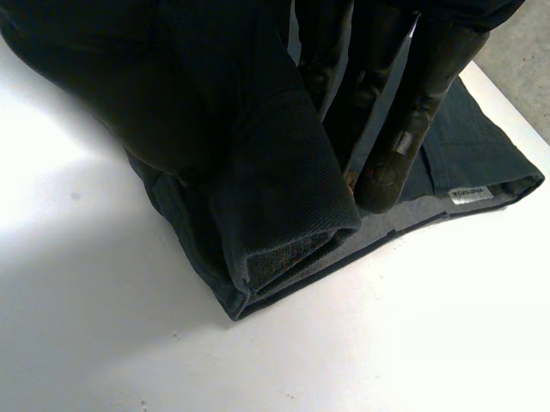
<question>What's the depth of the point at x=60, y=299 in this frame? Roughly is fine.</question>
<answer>approximately 20 cm</answer>
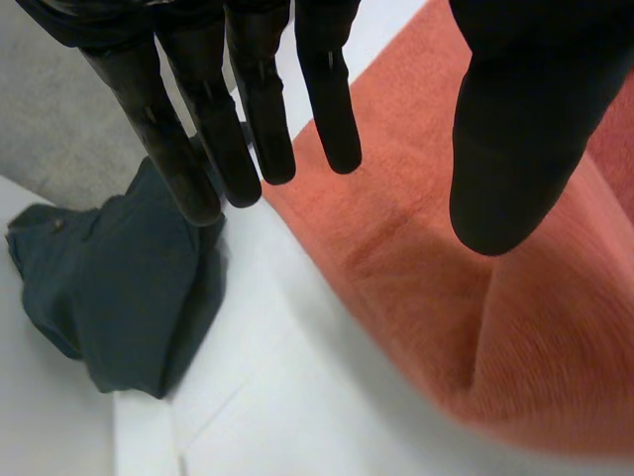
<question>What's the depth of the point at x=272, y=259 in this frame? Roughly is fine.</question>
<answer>approximately 33 cm</answer>
